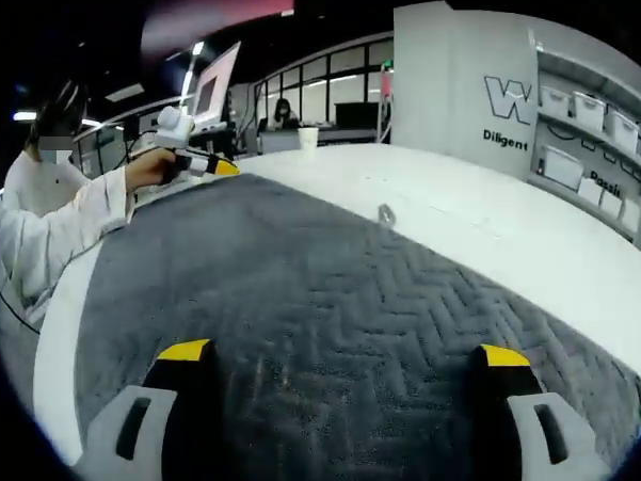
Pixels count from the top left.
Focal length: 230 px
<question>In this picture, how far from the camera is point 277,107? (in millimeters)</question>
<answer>2846 mm</answer>
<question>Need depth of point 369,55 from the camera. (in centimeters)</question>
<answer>280.7 cm</answer>
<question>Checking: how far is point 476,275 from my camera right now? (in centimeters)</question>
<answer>15.7 cm</answer>
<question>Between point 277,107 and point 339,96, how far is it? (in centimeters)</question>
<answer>151.7 cm</answer>
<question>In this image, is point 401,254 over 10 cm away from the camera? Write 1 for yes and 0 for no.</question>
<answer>1</answer>
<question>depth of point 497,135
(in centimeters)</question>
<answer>160.5 cm</answer>
